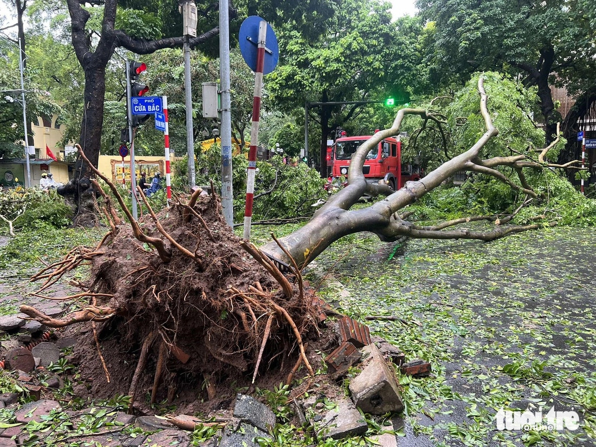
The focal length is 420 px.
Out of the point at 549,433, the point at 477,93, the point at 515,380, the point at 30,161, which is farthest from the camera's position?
the point at 30,161

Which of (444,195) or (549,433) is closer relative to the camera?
(549,433)

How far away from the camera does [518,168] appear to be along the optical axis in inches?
322

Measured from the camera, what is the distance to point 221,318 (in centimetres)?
279

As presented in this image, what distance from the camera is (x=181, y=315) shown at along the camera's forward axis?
2811 millimetres

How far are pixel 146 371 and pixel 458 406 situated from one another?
2.15m

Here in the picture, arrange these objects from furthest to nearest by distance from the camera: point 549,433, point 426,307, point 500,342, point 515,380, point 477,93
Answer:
point 477,93 > point 426,307 > point 500,342 > point 515,380 > point 549,433

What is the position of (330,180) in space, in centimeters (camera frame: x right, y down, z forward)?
(118, -154, 1505)

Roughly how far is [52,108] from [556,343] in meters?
29.8

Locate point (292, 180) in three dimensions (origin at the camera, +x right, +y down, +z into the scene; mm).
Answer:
(-132, -995, 9688)

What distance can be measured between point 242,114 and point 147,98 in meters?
17.3

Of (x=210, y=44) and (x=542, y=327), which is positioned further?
(x=210, y=44)

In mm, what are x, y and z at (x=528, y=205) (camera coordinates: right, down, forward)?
(5112, -409, 9266)

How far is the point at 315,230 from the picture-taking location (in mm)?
4828

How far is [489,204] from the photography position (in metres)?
10.2

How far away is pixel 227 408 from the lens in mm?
2678

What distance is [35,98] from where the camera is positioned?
24.7 metres

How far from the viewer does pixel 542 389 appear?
2.58 meters

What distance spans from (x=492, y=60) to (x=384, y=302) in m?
16.1

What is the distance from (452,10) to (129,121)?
15310 millimetres

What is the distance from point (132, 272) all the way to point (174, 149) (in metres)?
26.2

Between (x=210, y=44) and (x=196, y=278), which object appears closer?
(x=196, y=278)

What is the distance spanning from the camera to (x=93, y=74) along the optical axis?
1014cm
